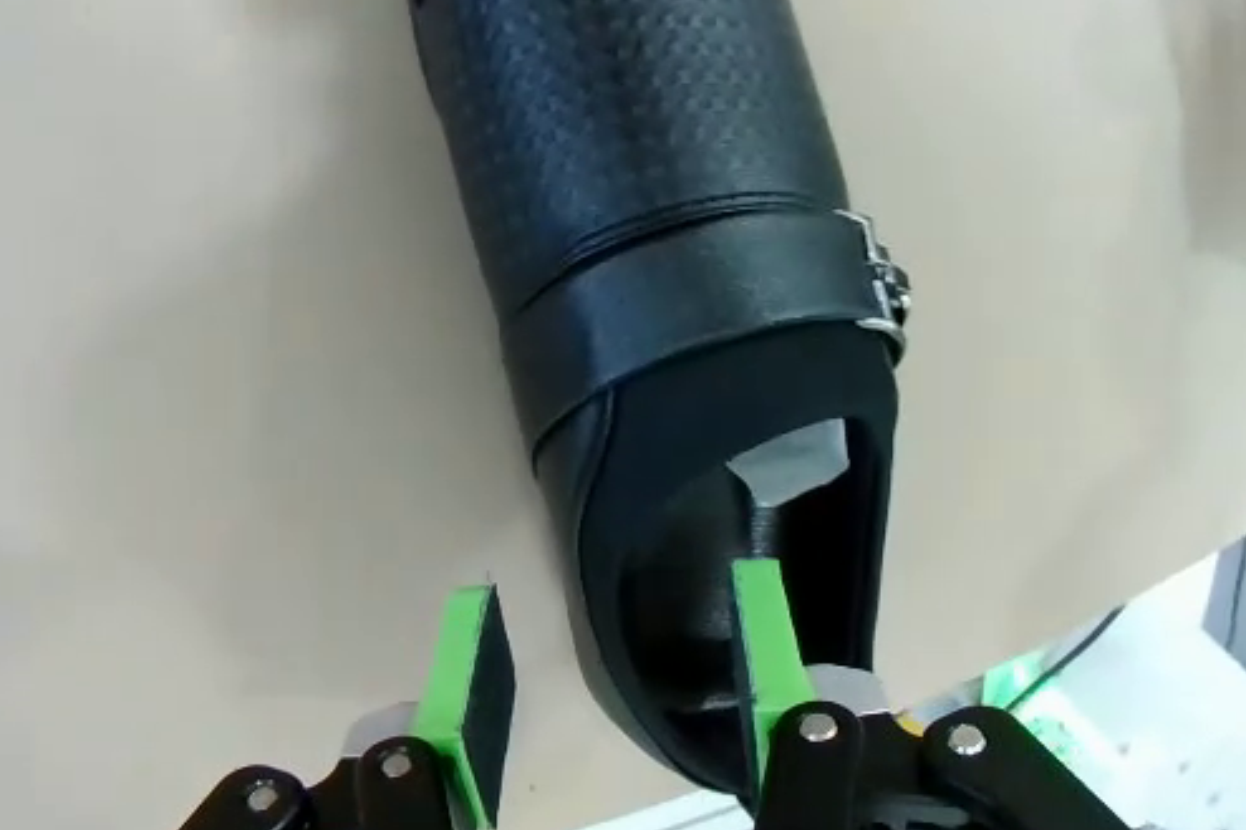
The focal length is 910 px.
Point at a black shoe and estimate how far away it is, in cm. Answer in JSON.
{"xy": [697, 306], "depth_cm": 15.6}
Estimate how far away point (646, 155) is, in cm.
16.2
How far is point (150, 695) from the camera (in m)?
0.235
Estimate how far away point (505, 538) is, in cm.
25.4
